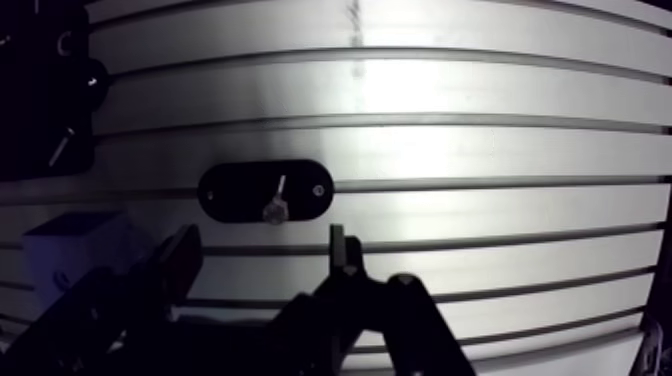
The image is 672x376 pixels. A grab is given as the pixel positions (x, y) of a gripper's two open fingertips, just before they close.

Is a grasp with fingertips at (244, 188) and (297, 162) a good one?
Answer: No

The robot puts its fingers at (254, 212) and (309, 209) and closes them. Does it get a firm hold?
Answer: Yes

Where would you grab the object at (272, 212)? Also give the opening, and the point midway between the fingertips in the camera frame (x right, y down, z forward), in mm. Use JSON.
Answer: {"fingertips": [[260, 189], [303, 217]], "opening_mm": 37, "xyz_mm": [-35, 3, 271]}

